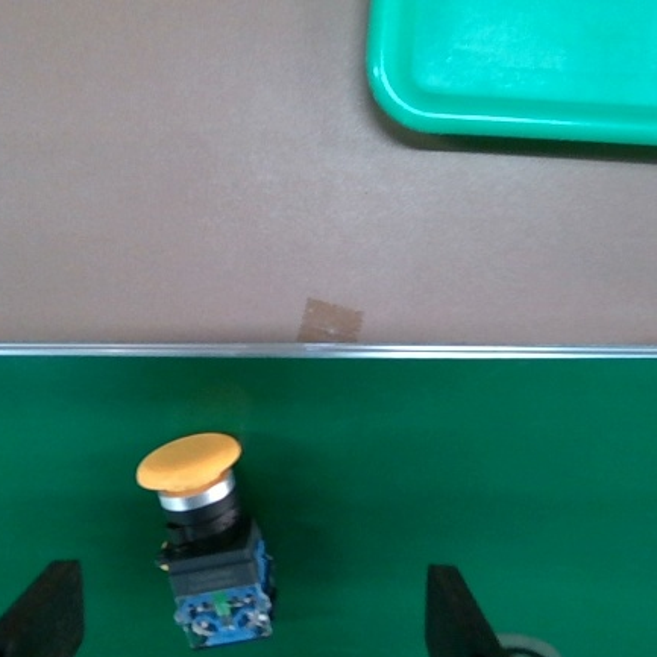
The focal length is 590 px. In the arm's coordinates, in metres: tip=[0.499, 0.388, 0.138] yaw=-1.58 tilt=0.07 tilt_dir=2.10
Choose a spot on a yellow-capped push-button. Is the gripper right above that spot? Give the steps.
Yellow-capped push-button: pixel (207, 524)
Where the gripper would land: (281, 487)
Offset right in the image: about -0.023 m
Offset up in the image: about 0.000 m
Image right, in the arm's axes = (cos(yaw), sin(yaw)) = (cos(-1.58), sin(-1.58)) = (-0.009, -1.000)
Image up, in the arm's axes = (-sin(yaw), cos(yaw)) = (1.000, -0.009)
Move = offset right * image right + offset up * image up = -0.023 * (-0.009, -1.000) + 0.000 * (1.000, -0.009) = (0.000, 0.023) m
Goal = tip + move = (0.499, 0.388) + (0.000, 0.023) = (0.499, 0.411) m
Distance to move = sqrt(0.000^2 + 0.023^2) = 0.023 m
Lined up (within 0.02 m)? 0.023 >= 0.02, so no
